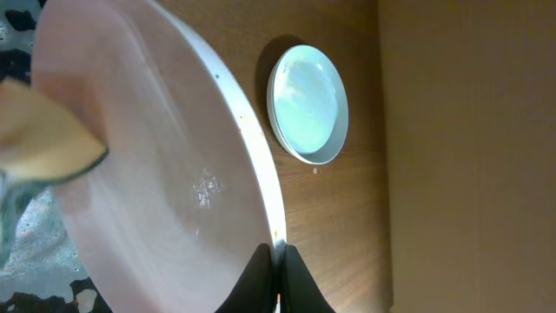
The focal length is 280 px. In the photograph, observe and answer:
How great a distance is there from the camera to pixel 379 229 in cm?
65.1

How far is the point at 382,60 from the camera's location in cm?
69.2

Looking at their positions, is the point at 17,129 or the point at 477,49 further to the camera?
the point at 477,49

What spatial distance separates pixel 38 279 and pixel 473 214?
27.17 inches

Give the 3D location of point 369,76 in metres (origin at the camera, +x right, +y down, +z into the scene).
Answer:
(0.216, -0.182, 0.643)

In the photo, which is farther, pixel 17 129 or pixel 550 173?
pixel 550 173

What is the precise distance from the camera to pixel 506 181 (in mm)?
534

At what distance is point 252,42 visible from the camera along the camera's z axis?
1.296 feet

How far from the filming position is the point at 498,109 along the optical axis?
1.765ft

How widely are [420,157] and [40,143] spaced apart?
2.198 ft

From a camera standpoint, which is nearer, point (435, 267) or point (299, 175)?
point (299, 175)

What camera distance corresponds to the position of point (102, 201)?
0.167 m

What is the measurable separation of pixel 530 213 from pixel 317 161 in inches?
16.32

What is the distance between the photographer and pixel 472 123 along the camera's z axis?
22.40 inches

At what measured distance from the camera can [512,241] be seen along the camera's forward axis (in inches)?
20.86

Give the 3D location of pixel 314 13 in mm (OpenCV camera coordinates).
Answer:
(69, -254, 501)

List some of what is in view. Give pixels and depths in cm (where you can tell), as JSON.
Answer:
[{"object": "sponge", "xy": [43, 130], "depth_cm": 14.5}, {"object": "white plate", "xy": [157, 175]}]

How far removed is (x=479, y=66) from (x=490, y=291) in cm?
45.0
